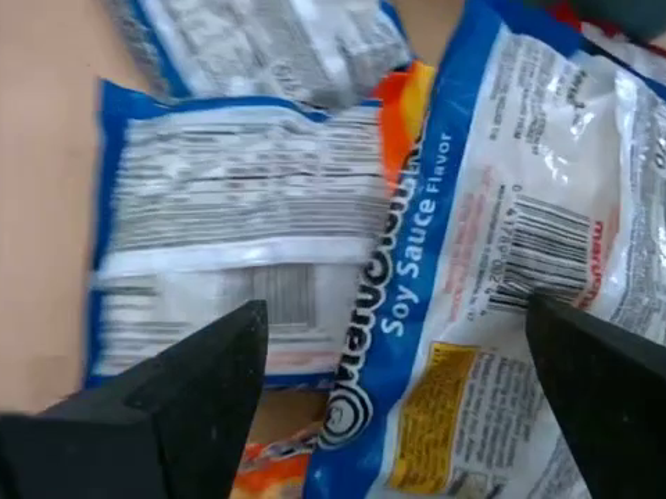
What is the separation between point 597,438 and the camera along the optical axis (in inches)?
3.12

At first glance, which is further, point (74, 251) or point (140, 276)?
point (74, 251)

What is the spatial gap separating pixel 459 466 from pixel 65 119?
0.196 metres

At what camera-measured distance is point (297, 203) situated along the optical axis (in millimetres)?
138

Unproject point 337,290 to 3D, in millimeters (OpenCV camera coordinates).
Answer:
(2, 12, 132)

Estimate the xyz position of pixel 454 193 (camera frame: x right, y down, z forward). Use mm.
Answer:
(30, -14, 110)

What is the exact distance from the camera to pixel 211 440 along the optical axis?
0.246 ft

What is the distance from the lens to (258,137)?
5.75 inches

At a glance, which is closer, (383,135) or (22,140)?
(383,135)

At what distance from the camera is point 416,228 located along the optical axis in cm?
10.9

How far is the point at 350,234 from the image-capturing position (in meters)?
0.138

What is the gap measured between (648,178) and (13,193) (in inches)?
8.73

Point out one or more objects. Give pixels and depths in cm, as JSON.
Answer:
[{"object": "blue soy sauce packet", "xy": [496, 237], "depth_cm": 11.0}]

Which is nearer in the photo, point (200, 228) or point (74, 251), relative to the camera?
point (200, 228)

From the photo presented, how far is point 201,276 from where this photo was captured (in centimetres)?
13.1

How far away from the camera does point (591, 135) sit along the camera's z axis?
0.121 metres

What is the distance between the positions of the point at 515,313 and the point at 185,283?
9.1 centimetres
